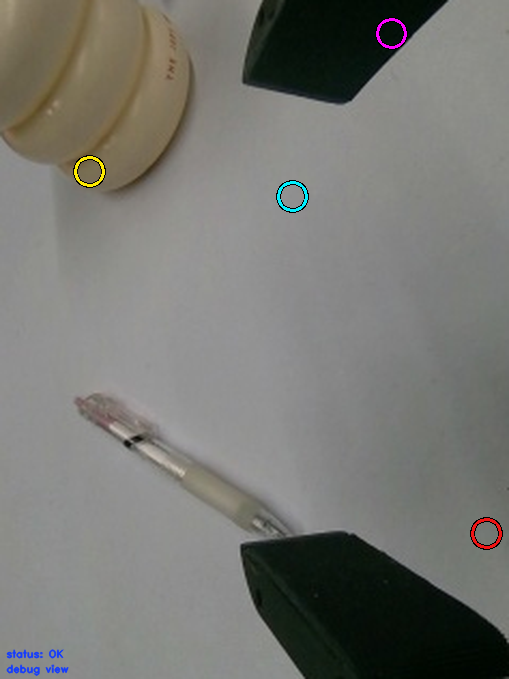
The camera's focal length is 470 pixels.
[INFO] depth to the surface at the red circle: 13.6 centimeters
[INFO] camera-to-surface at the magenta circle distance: 8.3 centimeters
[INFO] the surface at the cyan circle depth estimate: 20.3 centimeters
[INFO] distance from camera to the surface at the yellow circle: 25.5 centimeters
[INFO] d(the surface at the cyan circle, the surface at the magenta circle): 12.1 centimeters
